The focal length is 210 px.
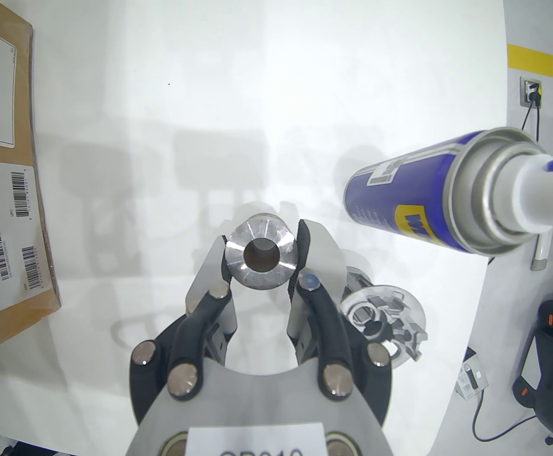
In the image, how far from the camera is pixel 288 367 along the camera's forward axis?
0.600ft

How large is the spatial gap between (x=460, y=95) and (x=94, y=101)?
27.2cm

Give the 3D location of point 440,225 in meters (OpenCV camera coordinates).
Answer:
(0.062, -0.001, 0.071)

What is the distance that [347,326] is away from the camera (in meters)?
0.077

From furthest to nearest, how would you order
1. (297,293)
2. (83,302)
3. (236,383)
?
(83,302) > (297,293) > (236,383)

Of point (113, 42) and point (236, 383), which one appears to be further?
point (113, 42)

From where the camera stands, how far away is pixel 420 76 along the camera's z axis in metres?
0.137

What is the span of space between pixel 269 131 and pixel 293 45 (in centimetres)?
6.1

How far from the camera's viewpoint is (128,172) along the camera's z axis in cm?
15.6

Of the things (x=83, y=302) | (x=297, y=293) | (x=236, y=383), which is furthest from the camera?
(x=83, y=302)

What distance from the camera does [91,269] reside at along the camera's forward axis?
0.560ft

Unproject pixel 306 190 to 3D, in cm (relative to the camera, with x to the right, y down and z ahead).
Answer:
(2.8, -2.8, 15.6)

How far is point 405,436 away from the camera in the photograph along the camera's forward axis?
193 millimetres

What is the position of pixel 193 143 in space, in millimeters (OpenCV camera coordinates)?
(-54, -62, 151)

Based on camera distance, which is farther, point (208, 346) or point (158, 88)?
point (158, 88)

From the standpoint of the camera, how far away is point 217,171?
6.08 inches

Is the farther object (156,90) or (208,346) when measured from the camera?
(156,90)

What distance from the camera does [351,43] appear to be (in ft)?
0.443

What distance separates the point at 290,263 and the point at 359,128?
0.372ft

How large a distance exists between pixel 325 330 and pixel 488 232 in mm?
62

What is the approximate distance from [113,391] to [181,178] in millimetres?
213

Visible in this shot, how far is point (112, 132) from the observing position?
0.493 feet

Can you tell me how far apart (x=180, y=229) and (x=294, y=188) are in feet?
0.305
